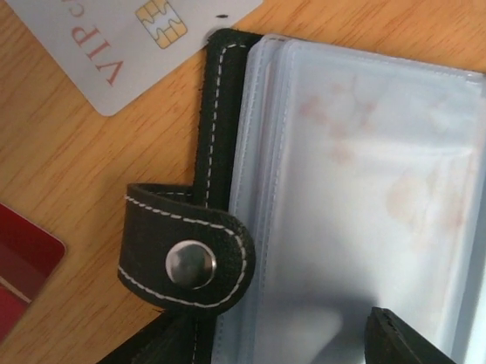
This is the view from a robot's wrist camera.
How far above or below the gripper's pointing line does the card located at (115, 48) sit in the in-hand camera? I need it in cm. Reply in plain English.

Moving 7.1 cm up aligns it.

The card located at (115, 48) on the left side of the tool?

Yes

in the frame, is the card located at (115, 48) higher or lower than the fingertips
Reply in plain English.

In the frame, the card located at (115, 48) appears higher than the fingertips.

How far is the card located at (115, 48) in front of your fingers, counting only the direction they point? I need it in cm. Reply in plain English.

Something like 2.4 cm.

